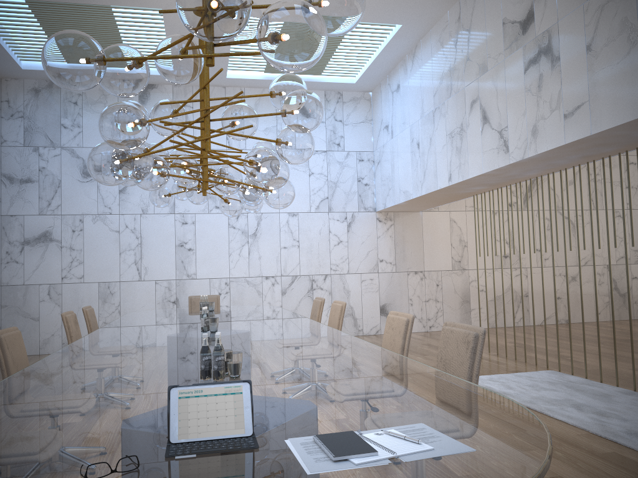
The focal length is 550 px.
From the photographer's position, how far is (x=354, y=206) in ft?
36.9

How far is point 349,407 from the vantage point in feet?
6.45

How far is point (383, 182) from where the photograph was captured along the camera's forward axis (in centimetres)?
1085

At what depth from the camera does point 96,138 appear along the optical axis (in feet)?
33.7

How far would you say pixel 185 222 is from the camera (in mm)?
10515

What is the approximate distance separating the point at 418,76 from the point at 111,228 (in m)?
6.11

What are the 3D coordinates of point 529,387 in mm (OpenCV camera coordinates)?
(2237, 1576, 5861)

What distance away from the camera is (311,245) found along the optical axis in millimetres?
10998

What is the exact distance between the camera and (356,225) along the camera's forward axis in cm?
1123

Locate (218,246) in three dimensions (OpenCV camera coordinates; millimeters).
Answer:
(-1933, 150, 10613)

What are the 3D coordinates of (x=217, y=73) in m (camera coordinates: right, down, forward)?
(-0.64, -1.04, 3.49)

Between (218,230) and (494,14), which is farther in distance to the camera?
(218,230)

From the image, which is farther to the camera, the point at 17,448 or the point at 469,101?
the point at 469,101

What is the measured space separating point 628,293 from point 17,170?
9.77 meters

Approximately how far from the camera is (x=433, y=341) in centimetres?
990

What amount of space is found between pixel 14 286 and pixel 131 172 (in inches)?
301

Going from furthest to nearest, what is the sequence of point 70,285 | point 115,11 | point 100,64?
point 70,285 → point 115,11 → point 100,64

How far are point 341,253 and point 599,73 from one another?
22.0ft

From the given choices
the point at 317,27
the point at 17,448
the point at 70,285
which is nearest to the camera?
the point at 17,448

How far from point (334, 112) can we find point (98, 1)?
514cm

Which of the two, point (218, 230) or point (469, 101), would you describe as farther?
point (218, 230)

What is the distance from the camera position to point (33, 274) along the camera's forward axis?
989cm

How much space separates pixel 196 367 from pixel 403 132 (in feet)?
24.9
